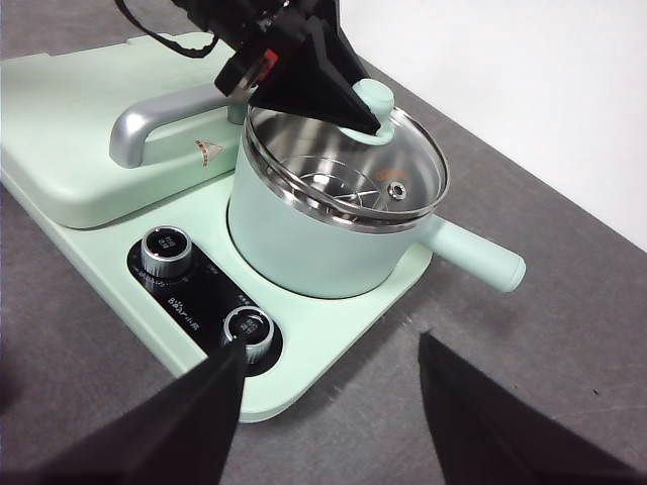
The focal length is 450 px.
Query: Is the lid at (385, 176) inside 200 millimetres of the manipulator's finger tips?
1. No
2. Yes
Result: 1.
